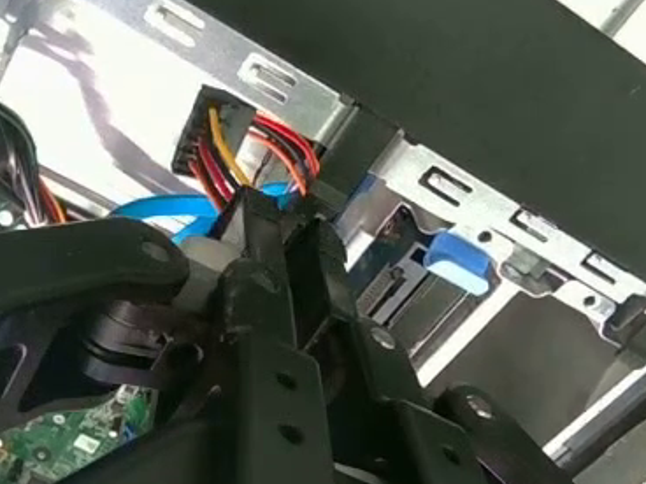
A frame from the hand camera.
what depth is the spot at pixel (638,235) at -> 16.5 cm
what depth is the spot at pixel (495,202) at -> 16.5 cm
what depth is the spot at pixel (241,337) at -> 9.9 cm
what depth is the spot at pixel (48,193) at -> 26.5 cm
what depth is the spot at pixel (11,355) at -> 8.9 cm
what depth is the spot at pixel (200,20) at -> 13.9 cm
